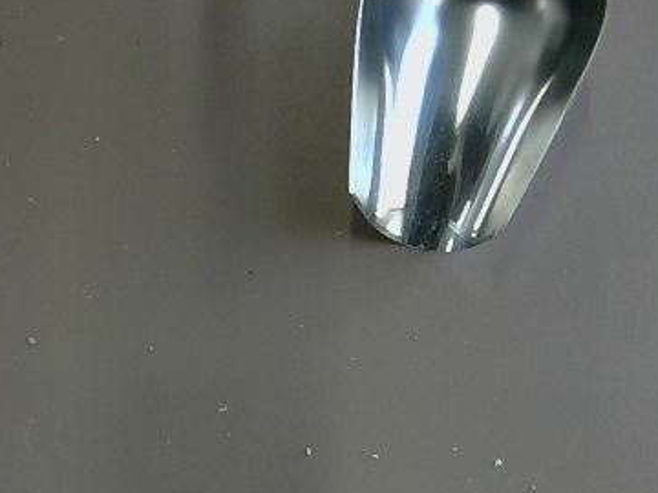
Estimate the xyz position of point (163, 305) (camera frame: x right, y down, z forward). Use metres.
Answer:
(-0.075, 0.027, 0.381)

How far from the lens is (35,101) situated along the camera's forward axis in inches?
15.79

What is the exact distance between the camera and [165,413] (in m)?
0.373

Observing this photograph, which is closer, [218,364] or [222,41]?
[218,364]

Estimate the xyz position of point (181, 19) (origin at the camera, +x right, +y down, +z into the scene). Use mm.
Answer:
(-69, -107, 402)

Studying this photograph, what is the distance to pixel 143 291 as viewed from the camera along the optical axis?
382mm

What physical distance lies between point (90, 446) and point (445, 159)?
0.662 feet

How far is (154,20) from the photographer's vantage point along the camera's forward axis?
0.403 metres

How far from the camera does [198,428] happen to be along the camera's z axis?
0.371 m

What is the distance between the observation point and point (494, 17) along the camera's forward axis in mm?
363

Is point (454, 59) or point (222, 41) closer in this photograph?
point (454, 59)

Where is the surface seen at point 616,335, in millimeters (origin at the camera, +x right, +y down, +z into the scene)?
(122, 38, 365)

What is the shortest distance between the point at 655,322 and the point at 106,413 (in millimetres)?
242

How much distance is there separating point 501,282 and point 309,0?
15.6 cm

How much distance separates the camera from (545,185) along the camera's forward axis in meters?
0.377

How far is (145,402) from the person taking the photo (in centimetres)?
37.4

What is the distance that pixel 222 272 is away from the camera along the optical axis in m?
0.381

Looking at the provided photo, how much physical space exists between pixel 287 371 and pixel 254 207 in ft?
0.250

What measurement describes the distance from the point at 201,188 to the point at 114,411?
110mm

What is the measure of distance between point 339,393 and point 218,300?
0.069 metres

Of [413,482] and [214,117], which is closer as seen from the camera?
[413,482]
